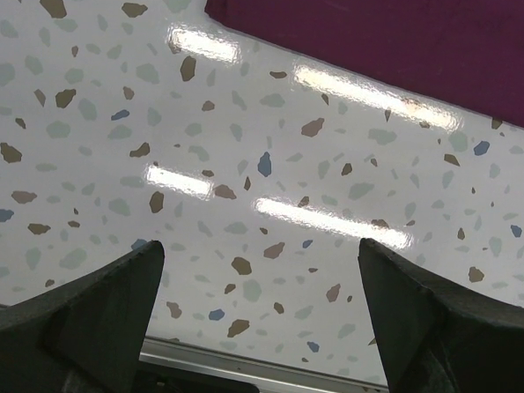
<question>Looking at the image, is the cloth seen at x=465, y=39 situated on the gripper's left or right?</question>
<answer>Right</answer>
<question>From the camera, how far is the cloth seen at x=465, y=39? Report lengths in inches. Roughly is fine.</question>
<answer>About 11 inches</answer>
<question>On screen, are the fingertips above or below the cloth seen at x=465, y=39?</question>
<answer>Below</answer>
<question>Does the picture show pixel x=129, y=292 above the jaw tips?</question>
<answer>No</answer>
